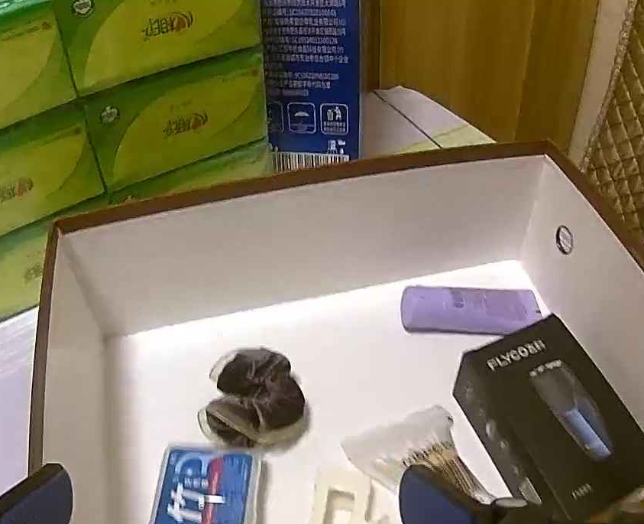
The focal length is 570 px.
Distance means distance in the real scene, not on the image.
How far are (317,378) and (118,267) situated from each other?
14.9 centimetres

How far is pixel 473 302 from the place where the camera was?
389 mm

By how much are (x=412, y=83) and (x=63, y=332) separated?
1.771ft

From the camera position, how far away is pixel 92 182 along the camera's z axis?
14.75 inches

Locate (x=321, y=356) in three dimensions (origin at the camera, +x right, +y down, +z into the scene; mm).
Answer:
(0, 63, 382)

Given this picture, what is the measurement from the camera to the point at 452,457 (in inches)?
11.86

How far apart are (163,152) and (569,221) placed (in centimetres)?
28.7

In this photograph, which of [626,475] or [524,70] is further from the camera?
[524,70]

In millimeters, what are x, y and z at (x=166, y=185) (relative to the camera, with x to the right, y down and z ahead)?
(-113, -58, 412)

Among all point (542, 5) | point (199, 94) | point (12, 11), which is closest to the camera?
point (12, 11)

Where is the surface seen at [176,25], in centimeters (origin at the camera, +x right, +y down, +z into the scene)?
(-8.7, -15.3, 33.4)

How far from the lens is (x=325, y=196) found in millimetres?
358

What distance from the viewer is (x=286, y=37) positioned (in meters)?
0.406

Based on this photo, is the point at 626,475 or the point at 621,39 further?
the point at 621,39

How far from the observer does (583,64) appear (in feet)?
2.941

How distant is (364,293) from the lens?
1.389 ft

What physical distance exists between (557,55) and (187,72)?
27.70 inches

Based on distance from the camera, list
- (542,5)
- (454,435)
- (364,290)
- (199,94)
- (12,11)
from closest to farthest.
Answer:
1. (12,11)
2. (454,435)
3. (199,94)
4. (364,290)
5. (542,5)

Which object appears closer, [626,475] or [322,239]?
[626,475]

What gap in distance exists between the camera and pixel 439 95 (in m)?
0.726

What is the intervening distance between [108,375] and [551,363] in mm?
291

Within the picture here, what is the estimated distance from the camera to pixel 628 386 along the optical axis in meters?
0.323

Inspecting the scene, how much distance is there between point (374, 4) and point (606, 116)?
0.479m
